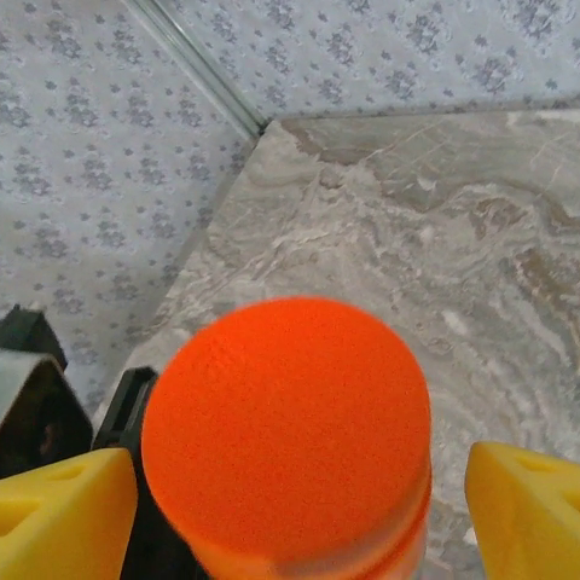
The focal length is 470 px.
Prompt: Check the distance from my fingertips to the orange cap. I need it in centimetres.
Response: My estimate: 2.4 cm.

